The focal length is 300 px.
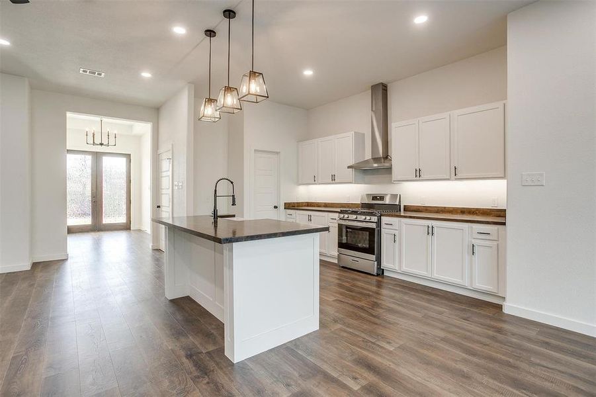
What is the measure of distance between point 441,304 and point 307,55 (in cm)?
346

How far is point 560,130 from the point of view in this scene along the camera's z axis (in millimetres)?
2736

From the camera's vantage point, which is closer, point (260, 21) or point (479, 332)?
point (479, 332)

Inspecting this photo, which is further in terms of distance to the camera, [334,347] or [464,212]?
[464,212]

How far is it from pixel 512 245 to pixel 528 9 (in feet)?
7.56

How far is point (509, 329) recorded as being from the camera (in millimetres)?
2691

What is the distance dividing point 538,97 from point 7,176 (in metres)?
7.12

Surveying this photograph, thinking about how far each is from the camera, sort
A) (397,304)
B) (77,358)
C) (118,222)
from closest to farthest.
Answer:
(77,358) < (397,304) < (118,222)

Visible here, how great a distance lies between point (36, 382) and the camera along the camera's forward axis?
195cm

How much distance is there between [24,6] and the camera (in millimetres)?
2936

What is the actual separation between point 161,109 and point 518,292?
22.0ft

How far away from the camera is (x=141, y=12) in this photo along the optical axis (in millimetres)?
3012

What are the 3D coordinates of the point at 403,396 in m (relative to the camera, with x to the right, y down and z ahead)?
(0.63, 1.19, 1.80)

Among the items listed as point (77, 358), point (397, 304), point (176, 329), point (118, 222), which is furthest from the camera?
point (118, 222)

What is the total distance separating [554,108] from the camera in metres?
2.77

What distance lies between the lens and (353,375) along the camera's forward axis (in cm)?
202

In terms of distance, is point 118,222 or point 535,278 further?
point 118,222

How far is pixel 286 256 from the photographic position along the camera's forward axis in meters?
2.46

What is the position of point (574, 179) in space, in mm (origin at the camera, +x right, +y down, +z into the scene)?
(2447, -167, 2658)

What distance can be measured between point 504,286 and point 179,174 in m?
5.04

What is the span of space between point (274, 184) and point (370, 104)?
7.86 ft

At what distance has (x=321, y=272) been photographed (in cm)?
463

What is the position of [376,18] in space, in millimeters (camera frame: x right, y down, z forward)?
(820, -1878, 3129)
